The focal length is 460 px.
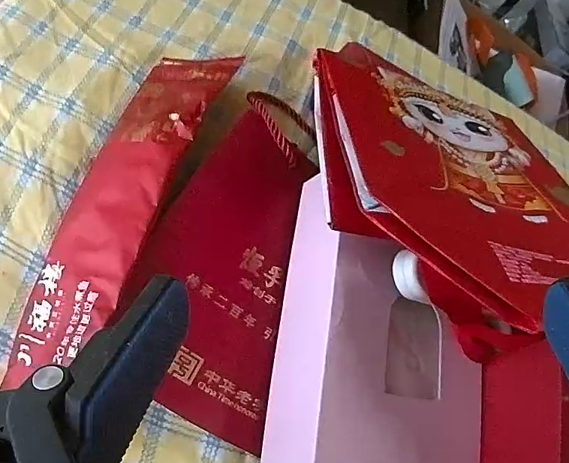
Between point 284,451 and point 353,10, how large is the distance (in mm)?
364

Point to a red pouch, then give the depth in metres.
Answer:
[108, 239], 0.209 metres

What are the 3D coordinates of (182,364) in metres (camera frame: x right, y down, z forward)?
(-0.048, 0.062, 0.206)

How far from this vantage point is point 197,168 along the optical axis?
0.876 feet

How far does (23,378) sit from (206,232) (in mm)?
119

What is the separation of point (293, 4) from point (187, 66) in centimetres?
13.6

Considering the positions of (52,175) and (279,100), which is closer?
(52,175)

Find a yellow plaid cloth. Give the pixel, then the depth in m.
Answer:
(70, 43), 0.274 m

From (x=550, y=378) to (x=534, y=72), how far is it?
0.79 m

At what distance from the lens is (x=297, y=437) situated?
0.18 meters

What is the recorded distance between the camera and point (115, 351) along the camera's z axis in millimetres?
86

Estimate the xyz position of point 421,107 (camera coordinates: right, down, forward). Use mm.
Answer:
(73, -65, 234)

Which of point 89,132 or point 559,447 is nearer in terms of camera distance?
point 559,447

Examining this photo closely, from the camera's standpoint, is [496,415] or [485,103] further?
[485,103]

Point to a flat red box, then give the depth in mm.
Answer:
(521, 449), 197 mm

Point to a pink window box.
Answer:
(356, 404)

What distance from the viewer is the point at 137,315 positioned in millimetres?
96

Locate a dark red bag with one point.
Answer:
[228,307]

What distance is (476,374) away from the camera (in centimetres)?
24.0

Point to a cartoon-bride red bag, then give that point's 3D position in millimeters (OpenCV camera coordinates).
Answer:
(446, 179), at (68, -21, 186)

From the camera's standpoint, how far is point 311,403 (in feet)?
0.61

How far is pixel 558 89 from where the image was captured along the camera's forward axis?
0.78 metres

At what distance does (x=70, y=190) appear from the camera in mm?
242
